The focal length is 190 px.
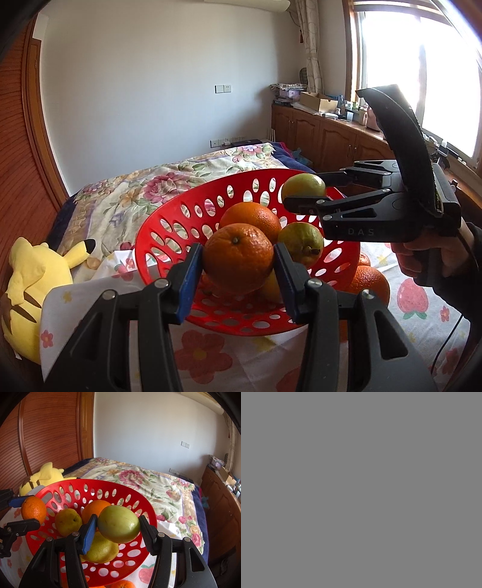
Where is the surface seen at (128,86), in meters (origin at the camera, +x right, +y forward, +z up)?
(-1.012, 1.230, 1.042)

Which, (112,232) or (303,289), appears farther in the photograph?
(112,232)

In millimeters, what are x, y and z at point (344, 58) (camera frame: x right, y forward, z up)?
(1010, 1150, 1359)

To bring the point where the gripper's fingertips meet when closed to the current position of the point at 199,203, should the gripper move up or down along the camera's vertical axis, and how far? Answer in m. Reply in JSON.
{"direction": "up", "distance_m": 0.031}

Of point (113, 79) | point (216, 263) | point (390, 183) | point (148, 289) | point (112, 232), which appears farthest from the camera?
point (113, 79)

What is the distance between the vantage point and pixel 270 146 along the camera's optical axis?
1264mm

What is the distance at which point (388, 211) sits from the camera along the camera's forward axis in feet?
0.319

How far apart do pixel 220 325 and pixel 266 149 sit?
1232 millimetres

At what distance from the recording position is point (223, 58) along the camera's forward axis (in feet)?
4.704

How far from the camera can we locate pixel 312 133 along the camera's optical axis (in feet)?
4.923

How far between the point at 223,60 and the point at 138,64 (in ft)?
2.681

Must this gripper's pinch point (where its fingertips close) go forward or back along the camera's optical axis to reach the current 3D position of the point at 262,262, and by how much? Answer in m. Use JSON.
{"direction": "back", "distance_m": 0.031}

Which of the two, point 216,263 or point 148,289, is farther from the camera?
point 216,263

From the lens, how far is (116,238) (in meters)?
0.613

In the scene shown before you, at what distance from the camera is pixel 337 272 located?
0.160 metres

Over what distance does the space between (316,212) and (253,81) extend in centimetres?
199.6

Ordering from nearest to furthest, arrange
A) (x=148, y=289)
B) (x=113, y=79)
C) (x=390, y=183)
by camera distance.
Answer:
1. (x=148, y=289)
2. (x=390, y=183)
3. (x=113, y=79)

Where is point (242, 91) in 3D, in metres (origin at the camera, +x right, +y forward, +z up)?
(0.028, 1.713, 1.142)

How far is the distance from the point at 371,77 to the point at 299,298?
2.030m

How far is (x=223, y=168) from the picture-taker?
1.065 meters

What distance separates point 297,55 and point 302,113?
926mm

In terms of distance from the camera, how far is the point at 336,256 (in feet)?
0.602

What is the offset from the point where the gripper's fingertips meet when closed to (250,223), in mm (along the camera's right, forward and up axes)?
(14, 85, 8)

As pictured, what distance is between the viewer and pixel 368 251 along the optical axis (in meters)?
0.251

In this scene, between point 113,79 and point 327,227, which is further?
point 113,79

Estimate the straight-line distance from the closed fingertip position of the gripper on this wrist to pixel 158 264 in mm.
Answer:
93

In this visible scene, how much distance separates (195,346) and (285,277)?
6.23 inches
